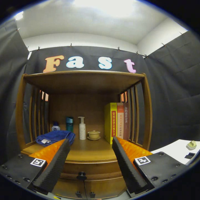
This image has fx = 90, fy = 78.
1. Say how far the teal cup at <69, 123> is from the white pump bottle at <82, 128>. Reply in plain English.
Measured point to point, the teal cup at <69, 123> and the white pump bottle at <82, 128> are 9.6 cm apart.
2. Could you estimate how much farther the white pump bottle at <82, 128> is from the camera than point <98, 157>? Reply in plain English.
The additional distance from the camera to the white pump bottle at <82, 128>, beyond point <98, 157>, is 28.1 cm.
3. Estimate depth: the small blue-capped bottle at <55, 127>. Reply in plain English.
The estimated depth of the small blue-capped bottle at <55, 127> from the camera is 55.2 cm.
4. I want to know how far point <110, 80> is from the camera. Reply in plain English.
The estimated depth of point <110, 80> from the camera is 43.7 cm.
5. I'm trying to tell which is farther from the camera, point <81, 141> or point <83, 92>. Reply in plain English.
From the camera's viewpoint, the farther of point <81, 141> and point <83, 92> is point <83, 92>.
